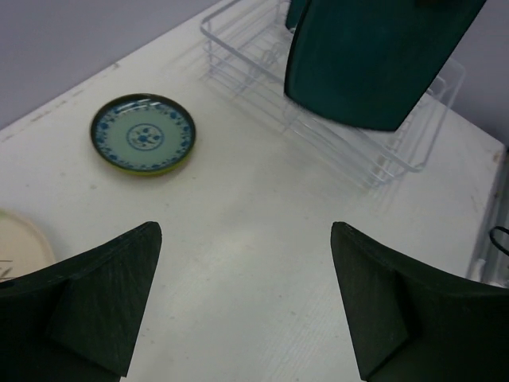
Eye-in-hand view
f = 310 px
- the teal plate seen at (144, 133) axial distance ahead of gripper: 29.0 centimetres
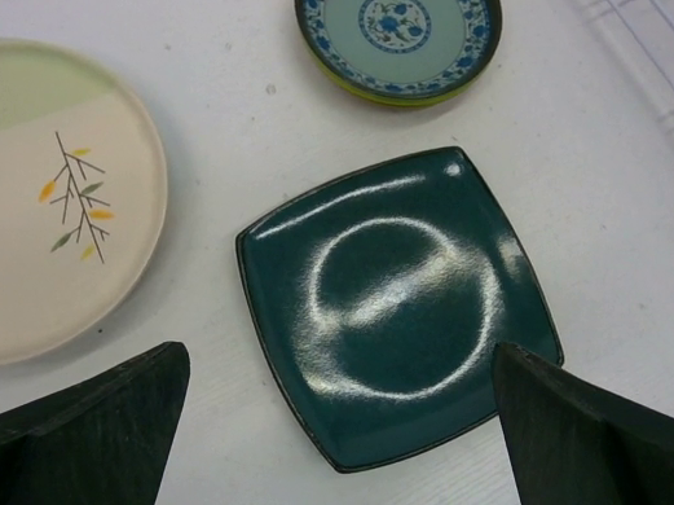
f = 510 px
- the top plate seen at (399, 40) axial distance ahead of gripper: 29.3 centimetres
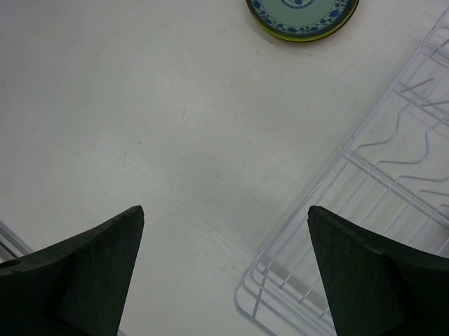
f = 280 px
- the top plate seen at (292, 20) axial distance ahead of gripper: 31.3 centimetres
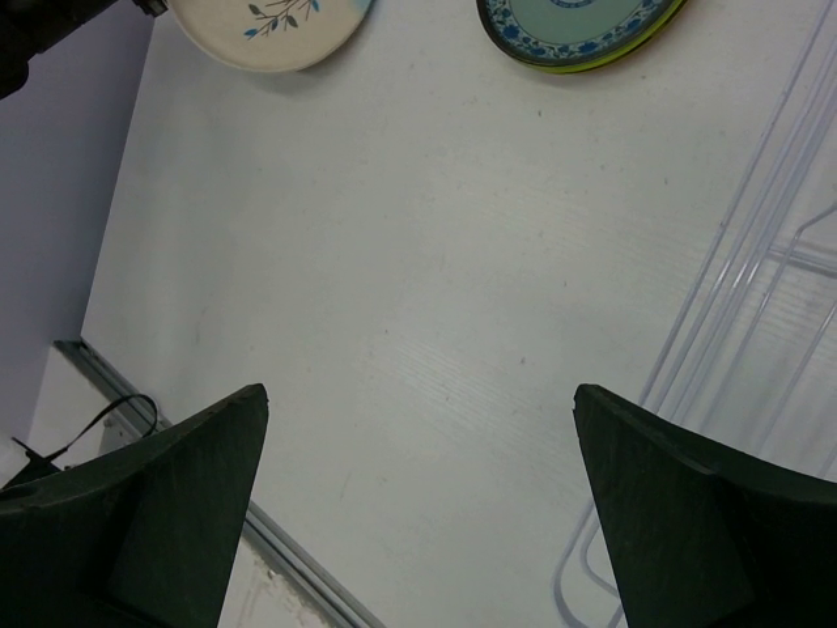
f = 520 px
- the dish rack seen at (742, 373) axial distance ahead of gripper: 9.7 centimetres
